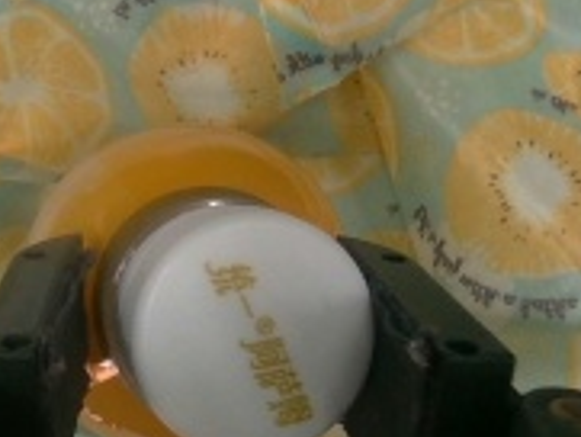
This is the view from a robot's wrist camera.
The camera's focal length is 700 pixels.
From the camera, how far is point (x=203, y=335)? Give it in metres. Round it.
0.08 m
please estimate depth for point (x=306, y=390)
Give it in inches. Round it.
3 in
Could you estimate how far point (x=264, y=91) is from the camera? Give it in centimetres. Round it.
19 cm
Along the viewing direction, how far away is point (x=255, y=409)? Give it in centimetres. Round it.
9 cm
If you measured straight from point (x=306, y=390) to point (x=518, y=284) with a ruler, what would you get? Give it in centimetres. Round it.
13 cm
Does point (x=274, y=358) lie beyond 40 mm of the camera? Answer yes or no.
yes
